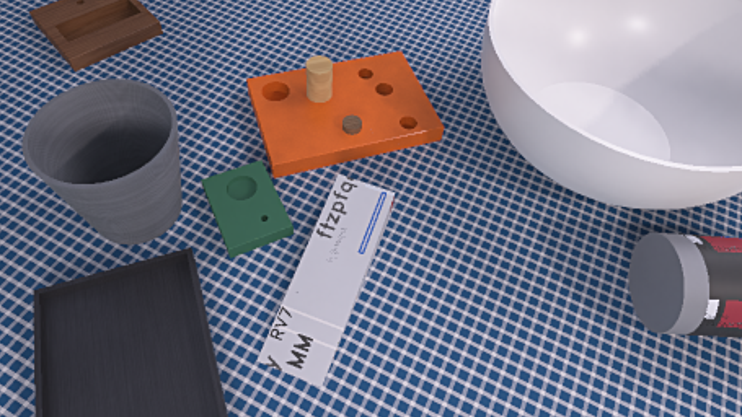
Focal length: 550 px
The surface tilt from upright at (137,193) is 9°.
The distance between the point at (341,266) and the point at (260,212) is 72 mm.
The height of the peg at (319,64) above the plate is 32 mm.
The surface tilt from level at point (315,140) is 0°.
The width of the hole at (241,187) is 22 mm.
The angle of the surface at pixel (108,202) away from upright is 9°.
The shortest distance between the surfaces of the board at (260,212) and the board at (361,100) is 5 mm.
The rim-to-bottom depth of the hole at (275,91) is 12 mm.
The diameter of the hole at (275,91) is 23 mm.
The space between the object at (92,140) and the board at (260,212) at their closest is 14 mm.
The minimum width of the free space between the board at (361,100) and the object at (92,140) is 66 mm.
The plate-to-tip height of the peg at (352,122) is 6 mm.
